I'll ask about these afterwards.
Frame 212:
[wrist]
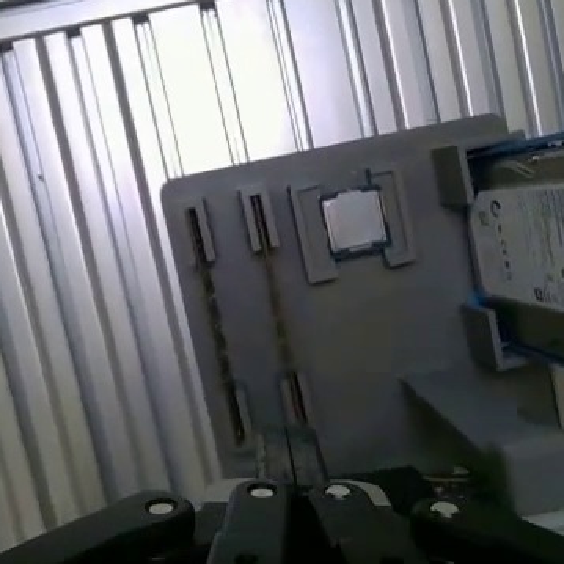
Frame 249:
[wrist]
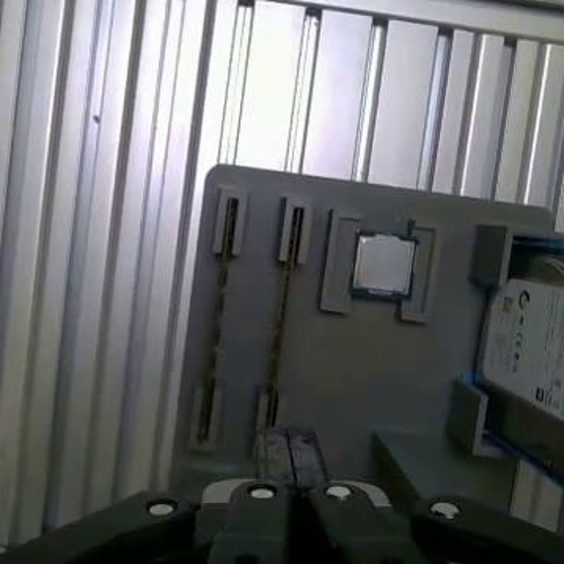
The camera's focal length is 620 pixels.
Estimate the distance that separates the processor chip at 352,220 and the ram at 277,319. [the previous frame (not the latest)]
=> 7.1 centimeters
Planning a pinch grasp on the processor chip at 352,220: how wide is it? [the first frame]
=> 3.3 centimeters
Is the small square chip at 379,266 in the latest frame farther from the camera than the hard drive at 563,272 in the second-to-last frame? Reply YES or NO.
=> YES
